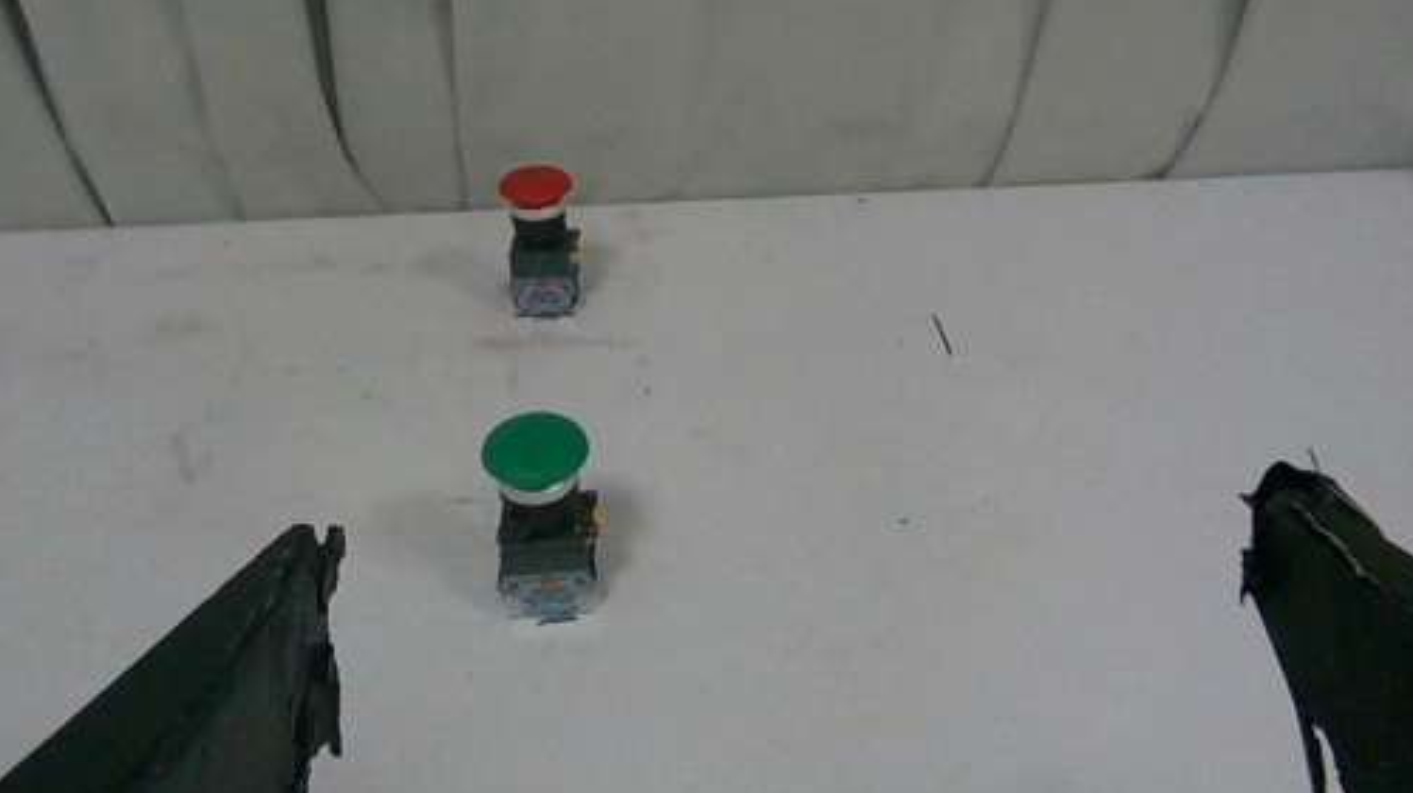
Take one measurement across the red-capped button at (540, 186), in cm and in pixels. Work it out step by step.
Real size ~ 3.7 cm
Edges: (499, 186), (570, 186)
Apparent size = 570 - 499 = 71 px
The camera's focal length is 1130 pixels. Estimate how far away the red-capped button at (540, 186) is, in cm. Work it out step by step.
Depth = focal length * real size / apparent size = 1130 * 3.7 / 71 = 58.9 cm
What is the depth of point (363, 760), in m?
0.381
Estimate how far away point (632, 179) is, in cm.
71.0
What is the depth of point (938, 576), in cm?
44.5
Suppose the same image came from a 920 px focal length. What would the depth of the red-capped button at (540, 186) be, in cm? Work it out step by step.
Depth = focal length * real size / apparent size = 920 * 3.7 / 71 = 47.9 cm
